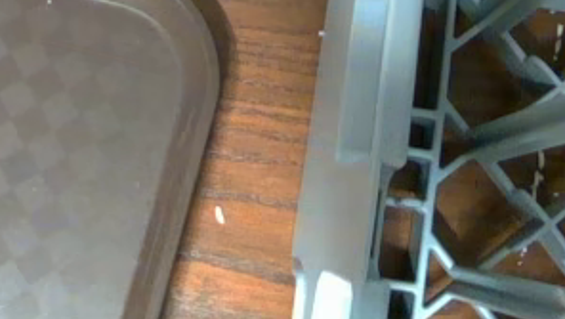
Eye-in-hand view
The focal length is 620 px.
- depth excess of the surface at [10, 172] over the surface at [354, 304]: 9.0 cm
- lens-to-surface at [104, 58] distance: 24.9 cm
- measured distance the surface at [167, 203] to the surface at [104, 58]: 6.5 cm
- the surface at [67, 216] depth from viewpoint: 24.2 cm
